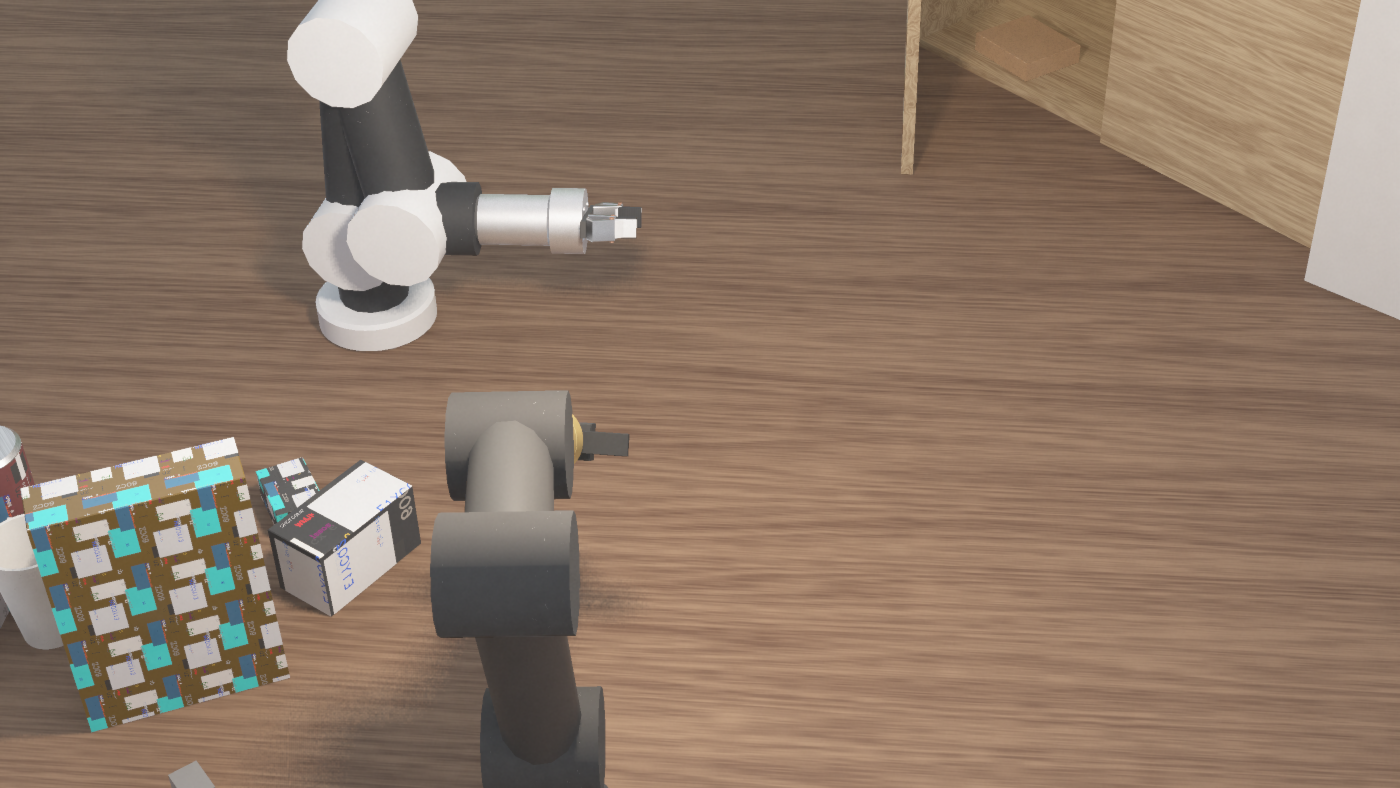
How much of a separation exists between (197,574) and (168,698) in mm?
138

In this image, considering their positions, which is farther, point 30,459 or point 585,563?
point 30,459

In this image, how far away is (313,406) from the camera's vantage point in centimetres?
200.4

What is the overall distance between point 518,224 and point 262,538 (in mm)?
400

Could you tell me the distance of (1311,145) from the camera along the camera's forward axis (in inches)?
83.32

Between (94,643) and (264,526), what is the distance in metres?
0.28

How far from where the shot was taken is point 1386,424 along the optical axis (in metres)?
1.94

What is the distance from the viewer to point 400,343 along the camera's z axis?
6.804ft

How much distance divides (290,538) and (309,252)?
396mm

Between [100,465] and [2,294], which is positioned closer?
[100,465]

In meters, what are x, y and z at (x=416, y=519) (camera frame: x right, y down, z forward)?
(-0.265, 0.117, 1.814)

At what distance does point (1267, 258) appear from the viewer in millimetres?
2170

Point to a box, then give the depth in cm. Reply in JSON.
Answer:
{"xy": [157, 582], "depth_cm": 158.8}

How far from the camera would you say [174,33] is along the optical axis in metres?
2.66

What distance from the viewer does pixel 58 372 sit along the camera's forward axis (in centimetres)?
206.1

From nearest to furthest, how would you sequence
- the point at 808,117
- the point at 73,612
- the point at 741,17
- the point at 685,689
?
the point at 73,612 < the point at 685,689 < the point at 808,117 < the point at 741,17

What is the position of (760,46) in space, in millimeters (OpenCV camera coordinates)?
(81, -464, 2589)

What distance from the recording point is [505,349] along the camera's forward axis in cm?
207.3
